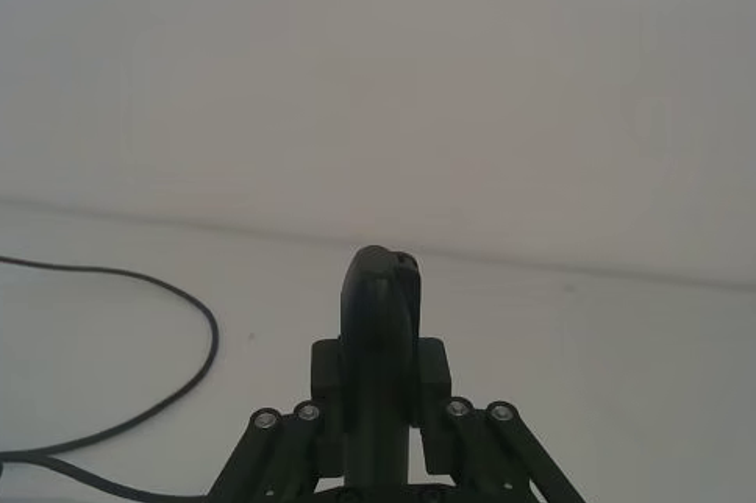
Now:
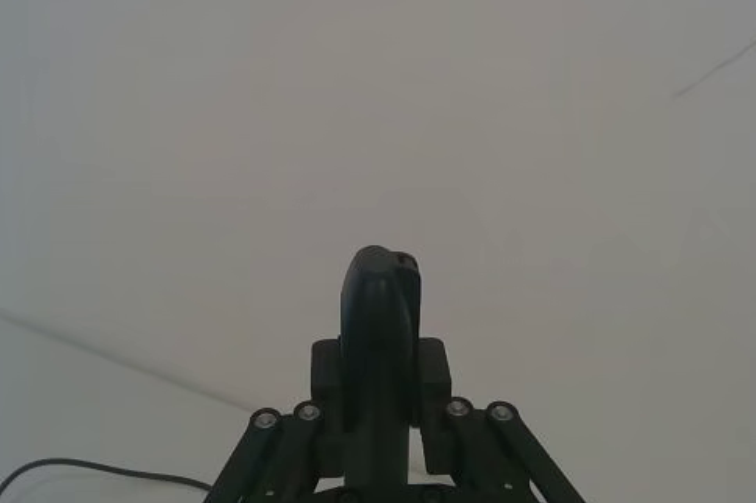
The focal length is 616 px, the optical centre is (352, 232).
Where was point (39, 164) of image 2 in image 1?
out of view
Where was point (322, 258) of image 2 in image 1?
[211, 44]
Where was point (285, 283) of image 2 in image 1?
[177, 78]
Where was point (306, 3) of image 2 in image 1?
out of view
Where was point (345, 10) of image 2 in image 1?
out of view
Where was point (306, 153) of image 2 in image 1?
out of view
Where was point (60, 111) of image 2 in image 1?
out of view
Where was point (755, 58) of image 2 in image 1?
out of view
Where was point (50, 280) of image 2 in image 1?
out of view
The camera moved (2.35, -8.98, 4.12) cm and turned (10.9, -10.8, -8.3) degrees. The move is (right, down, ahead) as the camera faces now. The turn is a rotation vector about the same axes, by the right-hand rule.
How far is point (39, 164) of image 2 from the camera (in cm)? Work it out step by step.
Match in image 1: out of view, so can't triangulate
Depth: about 65.7 cm
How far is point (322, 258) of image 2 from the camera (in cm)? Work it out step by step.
Match in image 1: (211, 44)
Lens distortion: small
Without the rotation = (211, 44) rotated by (-10.9, 10.8, 8.3) degrees = (351, 160)
Shift in y = 160 - 258 = -98 px
Pixels from centre = 160 - 232 = -72 px
Depth = (focal length * move down - pixels from centre * move ahead) / shift = (616 * (-8.98) - (-72) * 4.12) / (-98) = (-5531.68 - (-296.64)) / (-98) = -5235.04 / (-98) = 53.4 cm
